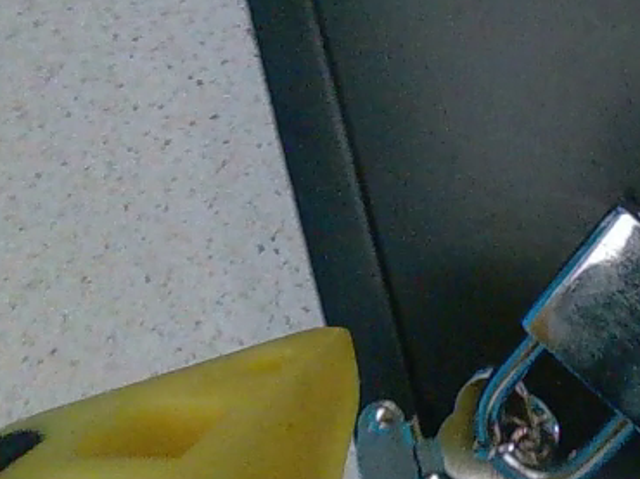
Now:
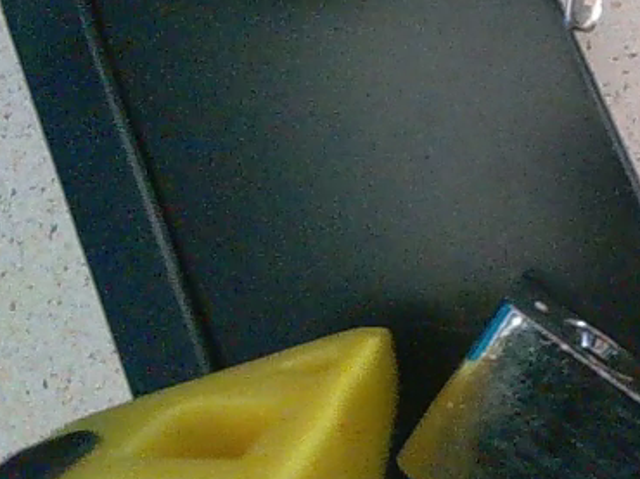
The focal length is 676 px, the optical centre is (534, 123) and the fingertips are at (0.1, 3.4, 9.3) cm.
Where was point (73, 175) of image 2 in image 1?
[283, 90]
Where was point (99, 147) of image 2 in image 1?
[303, 68]
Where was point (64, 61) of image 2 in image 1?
out of view
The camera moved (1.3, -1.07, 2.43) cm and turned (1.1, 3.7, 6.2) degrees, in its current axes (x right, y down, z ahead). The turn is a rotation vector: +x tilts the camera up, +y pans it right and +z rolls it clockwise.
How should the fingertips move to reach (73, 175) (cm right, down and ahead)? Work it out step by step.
In image 1: (283, 90)
Lens distortion: small
Corrected for the turn = (283, 90) rotated by (-1.1, -3.7, -6.2) degrees = (231, 133)
Parallax in x = 231 - 73 = 158 px
Pixels from centre = 231 - 534 = -303 px
Depth = (focal length * move right - pixels from centre * move ahead) / parallax = (676 * 1.3 - (-303) * 2.43) / 158 = (878.8 - (-736.29)) / 158 = 1615.09 / 158 = 10.2 cm
Right of the camera = (x - centre x) * depth / focal length = (73 - 534) * 10.2 / 676 = -7.0 cm
Down from the camera = (y - centre y) * depth / focal length = (175 - 123) * 10.2 / 676 = 0.8 cm
Offset = (right, down, depth) - fingertips = (-7.0, 0.8, 10.2) - (0.1, 3.4, 9.3) = (-7.1, -2.6, 0.9) cm
Between the fingers? no
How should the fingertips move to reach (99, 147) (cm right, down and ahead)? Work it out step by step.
In image 1: (303, 68)
Lens distortion: small
Corrected for the turn = (303, 68) rotated by (-1.1, -3.7, -6.2) degrees = (249, 108)
Parallax in x = 249 - 99 = 150 px
Pixels from centre = 249 - 534 = -285 px
Depth = (focal length * move right - pixels from centre * move ahead) / parallax = (676 * 1.3 - (-285) * 2.43) / 150 = (878.8 - (-692.55)) / 150 = 1571.35 / 150 = 10.5 cm
Right of the camera = (x - centre x) * depth / focal length = (99 - 534) * 10.5 / 676 = -6.8 cm
Down from the camera = (y - centre y) * depth / focal length = (147 - 123) * 10.5 / 676 = 0.4 cm
Offset = (right, down, depth) - fingertips = (-6.8, 0.4, 10.5) - (0.1, 3.4, 9.3) = (-6.9, -3.0, 1.2) cm
Between the fingers? no
